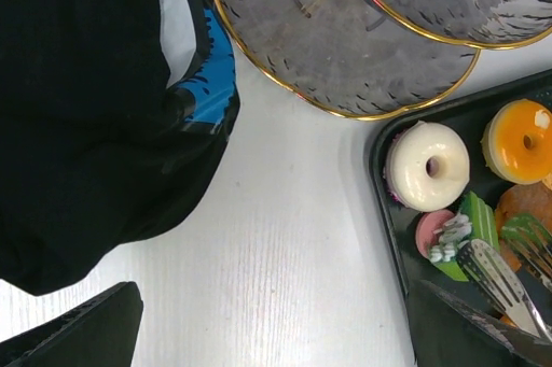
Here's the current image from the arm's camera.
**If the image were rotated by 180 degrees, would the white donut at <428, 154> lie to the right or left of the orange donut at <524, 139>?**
right

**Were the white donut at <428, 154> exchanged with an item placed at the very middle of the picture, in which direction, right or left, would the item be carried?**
right

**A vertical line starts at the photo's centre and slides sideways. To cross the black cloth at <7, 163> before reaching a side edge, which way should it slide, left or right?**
left

